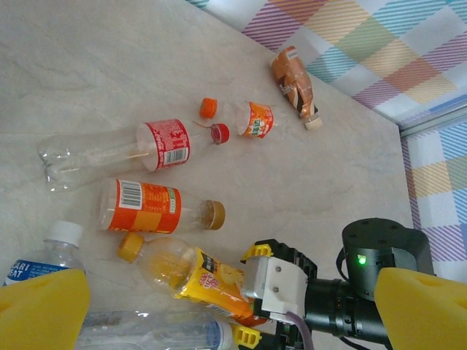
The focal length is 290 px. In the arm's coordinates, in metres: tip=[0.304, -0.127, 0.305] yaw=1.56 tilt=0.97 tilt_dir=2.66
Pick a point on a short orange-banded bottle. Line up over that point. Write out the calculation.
Short orange-banded bottle: at (252, 119)
Where the gripper would land: (86, 286)
Offset right in the picture ≈ 0.189 m
Offset up in the picture ≈ 0.244 m
Picture right, in the arm's axes = (cos(yaw), sin(yaw)) = (cos(1.56), sin(1.56)) = (0.011, 1.000)
Picture up, in the arm's axes = (-sin(yaw), cos(yaw)) = (-1.000, 0.011)
Move = offset right · picture right + offset up · picture up = 0.189 · (0.011, 1.000) + 0.244 · (-1.000, 0.011) = (-0.242, 0.192) m
Goal = tip + move = (0.304, -0.127) + (-0.242, 0.192) = (0.062, 0.065) m
Length of the move = √((-0.242)² + 0.192²) = 0.309 m
Lined up already (within 0.02 m)? 0.309 ≥ 0.02, so no
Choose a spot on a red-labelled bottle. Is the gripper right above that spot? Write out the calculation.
Red-labelled bottle: at (117, 149)
Where the gripper would land: (86, 286)
Offset right in the picture ≈ 0.001 m
Offset up in the picture ≈ 0.145 m
Picture right, in the arm's axes = (cos(yaw), sin(yaw)) = (cos(1.56), sin(1.56)) = (0.011, 1.000)
Picture up, in the arm's axes = (-sin(yaw), cos(yaw)) = (-1.000, 0.011)
Move = offset right · picture right + offset up · picture up = 0.001 · (0.011, 1.000) + 0.145 · (-1.000, 0.011) = (-0.145, 0.003) m
Goal = tip + move = (0.304, -0.127) + (-0.145, 0.003) = (0.159, -0.124) m
Length of the move = √((-0.145)² + 0.003²) = 0.145 m
Lined up (within 0.02 m)? 0.145 ≥ 0.02, so no
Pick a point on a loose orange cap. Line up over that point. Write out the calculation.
Loose orange cap: at (209, 109)
Where the gripper would land: (86, 286)
Offset right in the picture ≈ 0.126 m
Offset up in the picture ≈ 0.252 m
Picture right, in the arm's axes = (cos(yaw), sin(yaw)) = (cos(1.56), sin(1.56)) = (0.011, 1.000)
Picture up, in the arm's axes = (-sin(yaw), cos(yaw)) = (-1.000, 0.011)
Move = offset right · picture right + offset up · picture up = 0.126 · (0.011, 1.000) + 0.252 · (-1.000, 0.011) = (-0.251, 0.129) m
Goal = tip + move = (0.304, -0.127) + (-0.251, 0.129) = (0.053, 0.002) m
Length of the move = √((-0.251)² + 0.129²) = 0.282 m
Lined up already (within 0.02 m)? 0.282 ≥ 0.02, so no
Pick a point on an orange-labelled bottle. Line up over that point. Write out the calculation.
Orange-labelled bottle: at (157, 208)
Where the gripper would land: (86, 286)
Offset right in the picture ≈ 0.050 m
Offset up in the picture ≈ 0.082 m
Picture right, in the arm's axes = (cos(yaw), sin(yaw)) = (cos(1.56), sin(1.56)) = (0.011, 1.000)
Picture up, in the arm's axes = (-sin(yaw), cos(yaw)) = (-1.000, 0.011)
Move = offset right · picture right + offset up · picture up = 0.050 · (0.011, 1.000) + 0.082 · (-1.000, 0.011) = (-0.081, 0.051) m
Goal = tip + move = (0.304, -0.127) + (-0.081, 0.051) = (0.223, -0.076) m
Length of the move = √((-0.081)² + 0.051²) = 0.096 m
Lined up already (within 0.02 m)? 0.096 ≥ 0.02, so no
